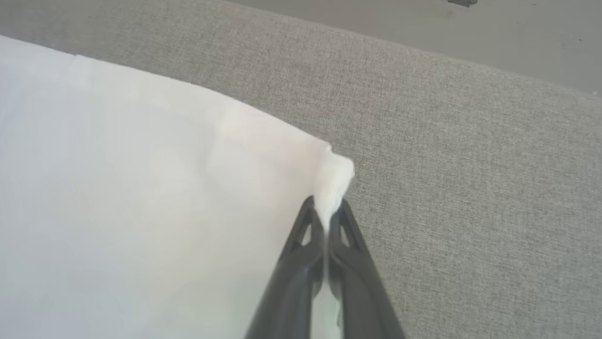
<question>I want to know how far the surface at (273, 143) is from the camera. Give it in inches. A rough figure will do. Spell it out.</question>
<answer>six inches</answer>
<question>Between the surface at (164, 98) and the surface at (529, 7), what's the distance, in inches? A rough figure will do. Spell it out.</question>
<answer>twenty-six inches</answer>
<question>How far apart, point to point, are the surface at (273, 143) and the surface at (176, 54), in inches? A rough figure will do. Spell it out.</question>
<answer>three inches</answer>
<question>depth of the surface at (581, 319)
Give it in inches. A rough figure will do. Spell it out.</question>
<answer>five inches</answer>
